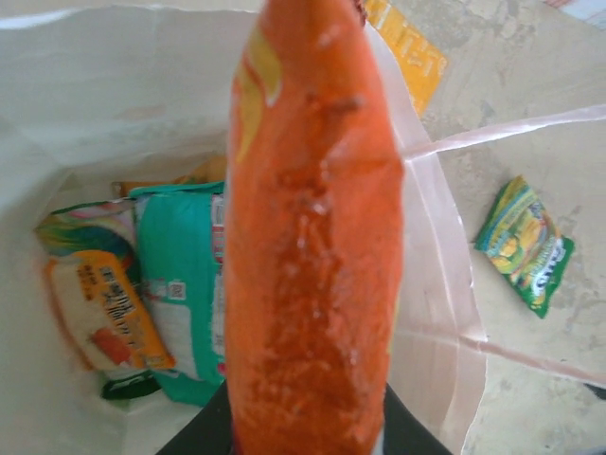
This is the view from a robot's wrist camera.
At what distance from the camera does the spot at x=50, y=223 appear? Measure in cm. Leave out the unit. 26.7
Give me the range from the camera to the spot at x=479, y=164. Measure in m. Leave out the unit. 0.504
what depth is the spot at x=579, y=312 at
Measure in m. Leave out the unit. 0.592
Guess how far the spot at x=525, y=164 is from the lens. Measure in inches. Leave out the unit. 21.4
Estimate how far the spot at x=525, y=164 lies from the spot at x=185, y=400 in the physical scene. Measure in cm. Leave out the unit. 54.6
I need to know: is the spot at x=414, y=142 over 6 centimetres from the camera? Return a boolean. true
